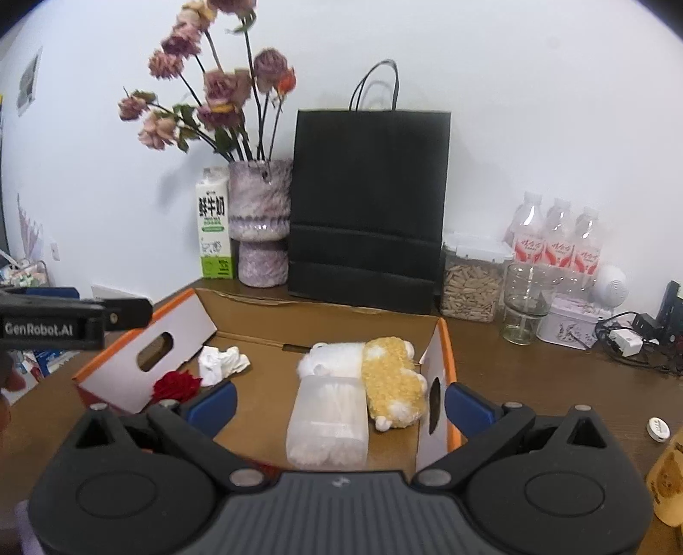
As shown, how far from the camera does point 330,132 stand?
47.6cm

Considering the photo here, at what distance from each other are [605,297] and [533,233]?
0.191 m

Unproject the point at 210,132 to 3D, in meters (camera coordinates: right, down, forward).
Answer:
(-0.247, -0.283, 0.531)

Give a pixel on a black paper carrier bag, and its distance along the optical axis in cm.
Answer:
(367, 205), 49.1 cm

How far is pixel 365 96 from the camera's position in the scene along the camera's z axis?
0.532 m

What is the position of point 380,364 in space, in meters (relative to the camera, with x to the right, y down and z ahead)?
(0.037, 0.083, 0.295)

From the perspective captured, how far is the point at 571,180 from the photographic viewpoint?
0.456m

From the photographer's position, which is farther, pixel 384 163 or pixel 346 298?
pixel 346 298

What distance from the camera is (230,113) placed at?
423mm

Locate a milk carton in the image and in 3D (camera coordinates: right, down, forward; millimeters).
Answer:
(214,224), at (-255, -111, 607)

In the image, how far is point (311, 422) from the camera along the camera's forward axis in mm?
232

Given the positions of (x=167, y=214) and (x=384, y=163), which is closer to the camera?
(x=384, y=163)

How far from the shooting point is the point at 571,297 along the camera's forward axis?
455 mm

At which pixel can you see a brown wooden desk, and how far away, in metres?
[535, 376], 0.353 metres

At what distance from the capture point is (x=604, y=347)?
1.351 ft

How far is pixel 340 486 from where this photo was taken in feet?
0.164

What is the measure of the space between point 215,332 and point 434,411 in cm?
31.3

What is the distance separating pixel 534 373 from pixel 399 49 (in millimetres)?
587

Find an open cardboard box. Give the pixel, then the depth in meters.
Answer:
[324, 316], 0.380 meters

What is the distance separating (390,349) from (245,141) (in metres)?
0.415

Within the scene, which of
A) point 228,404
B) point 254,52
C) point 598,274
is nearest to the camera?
point 228,404
